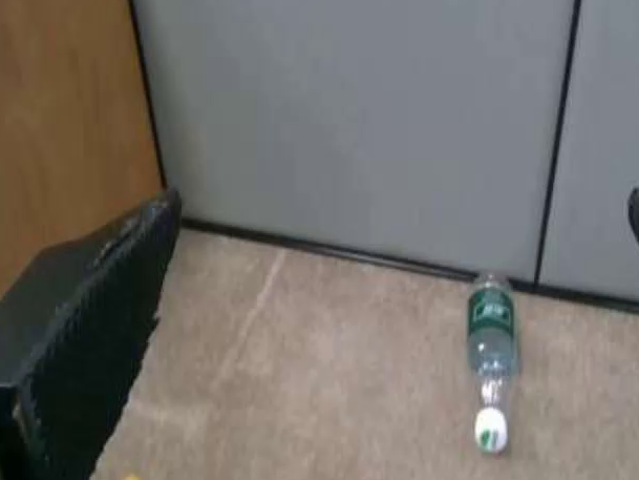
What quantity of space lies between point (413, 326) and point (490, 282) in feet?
0.349

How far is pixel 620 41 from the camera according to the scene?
1.644 ft

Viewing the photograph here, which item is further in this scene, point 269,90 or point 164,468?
point 269,90

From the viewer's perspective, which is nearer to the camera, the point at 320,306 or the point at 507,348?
the point at 507,348

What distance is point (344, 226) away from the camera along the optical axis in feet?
2.435

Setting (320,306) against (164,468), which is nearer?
(164,468)

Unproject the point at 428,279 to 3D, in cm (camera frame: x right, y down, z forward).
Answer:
(15.5, 4.1, 71.6)

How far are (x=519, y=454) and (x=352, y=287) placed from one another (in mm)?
277

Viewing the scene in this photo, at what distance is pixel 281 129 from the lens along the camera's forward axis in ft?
2.304

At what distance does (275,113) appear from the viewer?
0.694m

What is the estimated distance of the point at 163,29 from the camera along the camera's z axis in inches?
27.39

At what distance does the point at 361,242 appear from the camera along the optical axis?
2.437 ft

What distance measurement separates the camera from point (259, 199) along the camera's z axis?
2.537ft

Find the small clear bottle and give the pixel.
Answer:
(489, 348)

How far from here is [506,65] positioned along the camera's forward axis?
1.822 ft

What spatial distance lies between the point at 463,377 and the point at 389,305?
0.423ft

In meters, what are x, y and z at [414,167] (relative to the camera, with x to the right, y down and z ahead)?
(0.125, -0.071, 0.657)

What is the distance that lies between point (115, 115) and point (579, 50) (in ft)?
1.853
